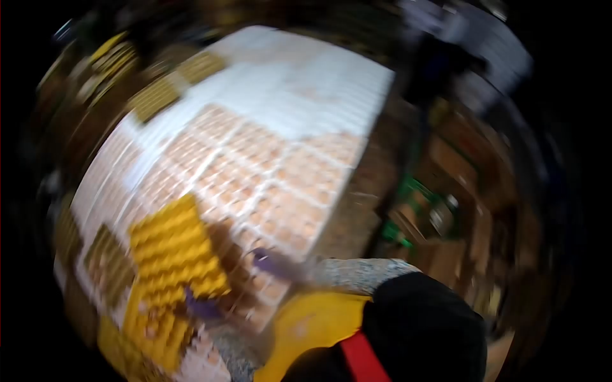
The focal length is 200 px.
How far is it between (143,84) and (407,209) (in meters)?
2.365

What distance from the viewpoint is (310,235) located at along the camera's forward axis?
0.643 metres

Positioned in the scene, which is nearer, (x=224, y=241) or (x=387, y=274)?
(x=387, y=274)

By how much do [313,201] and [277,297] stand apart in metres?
0.356

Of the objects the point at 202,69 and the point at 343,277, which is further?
the point at 202,69

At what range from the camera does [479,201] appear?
1149 mm

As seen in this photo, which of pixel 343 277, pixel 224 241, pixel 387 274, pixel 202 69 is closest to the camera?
pixel 387 274

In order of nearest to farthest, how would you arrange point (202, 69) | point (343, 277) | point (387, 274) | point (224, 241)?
point (387, 274) → point (343, 277) → point (224, 241) → point (202, 69)

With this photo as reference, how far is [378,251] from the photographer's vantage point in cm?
137.0

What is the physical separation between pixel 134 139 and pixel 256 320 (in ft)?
3.342

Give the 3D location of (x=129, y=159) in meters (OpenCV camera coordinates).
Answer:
(-0.858, -0.130, 0.697)

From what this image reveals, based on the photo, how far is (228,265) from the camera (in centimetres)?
58.2

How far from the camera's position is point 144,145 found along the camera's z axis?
28.11 inches

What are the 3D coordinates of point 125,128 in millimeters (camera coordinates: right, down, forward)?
(-965, -313, 727)

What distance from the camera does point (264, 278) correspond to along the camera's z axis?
1.920 feet

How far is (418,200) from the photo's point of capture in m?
1.304

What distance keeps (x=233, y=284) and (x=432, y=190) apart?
4.988ft

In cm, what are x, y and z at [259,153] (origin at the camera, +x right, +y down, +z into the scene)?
(-15.6, -12.3, 74.6)

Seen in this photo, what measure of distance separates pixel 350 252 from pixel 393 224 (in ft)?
1.282

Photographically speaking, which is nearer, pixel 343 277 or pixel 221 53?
pixel 343 277

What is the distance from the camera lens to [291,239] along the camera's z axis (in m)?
0.633

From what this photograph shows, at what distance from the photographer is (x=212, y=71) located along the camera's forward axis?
2.969 feet

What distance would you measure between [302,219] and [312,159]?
238 millimetres
